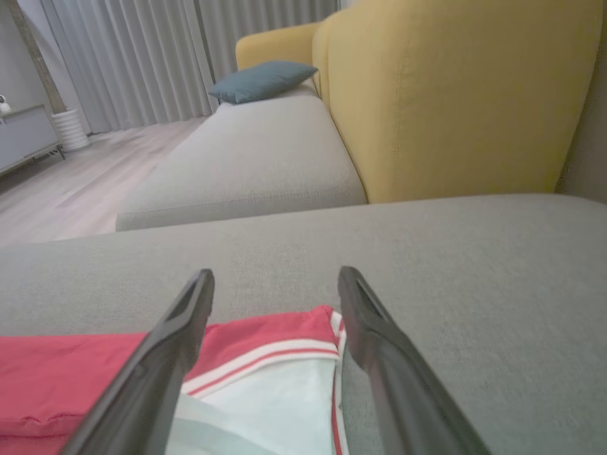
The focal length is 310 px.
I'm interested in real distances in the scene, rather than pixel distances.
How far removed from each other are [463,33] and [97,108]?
4277 millimetres

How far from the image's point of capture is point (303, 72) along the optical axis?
1683 mm

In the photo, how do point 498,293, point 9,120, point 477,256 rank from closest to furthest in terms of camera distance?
point 498,293
point 477,256
point 9,120

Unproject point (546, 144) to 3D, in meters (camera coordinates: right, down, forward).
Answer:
(0.387, -0.132, 0.538)

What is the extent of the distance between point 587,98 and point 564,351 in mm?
476

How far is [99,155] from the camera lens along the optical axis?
2.685 m

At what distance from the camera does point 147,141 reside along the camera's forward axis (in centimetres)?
288.9

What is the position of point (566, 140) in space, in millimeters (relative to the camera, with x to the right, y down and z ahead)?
(422, -139, 542)

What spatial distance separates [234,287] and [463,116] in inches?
17.14

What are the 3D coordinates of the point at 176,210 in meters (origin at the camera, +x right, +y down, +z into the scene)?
(-0.270, -0.037, 0.641)

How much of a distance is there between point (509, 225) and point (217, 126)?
1031 millimetres

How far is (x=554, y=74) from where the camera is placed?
48.6cm

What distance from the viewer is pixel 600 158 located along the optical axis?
1.671ft

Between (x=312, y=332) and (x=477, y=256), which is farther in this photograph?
(x=477, y=256)

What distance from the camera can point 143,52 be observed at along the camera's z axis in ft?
10.939

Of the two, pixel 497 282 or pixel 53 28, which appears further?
pixel 53 28

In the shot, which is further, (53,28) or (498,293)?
(53,28)

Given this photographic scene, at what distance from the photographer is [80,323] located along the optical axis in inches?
11.27

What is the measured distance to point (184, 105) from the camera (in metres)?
3.603

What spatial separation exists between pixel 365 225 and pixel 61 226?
1.662m

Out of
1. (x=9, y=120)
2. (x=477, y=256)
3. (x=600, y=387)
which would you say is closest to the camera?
(x=600, y=387)

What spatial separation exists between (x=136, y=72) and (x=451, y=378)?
13.788 ft

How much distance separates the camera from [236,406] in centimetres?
19.8
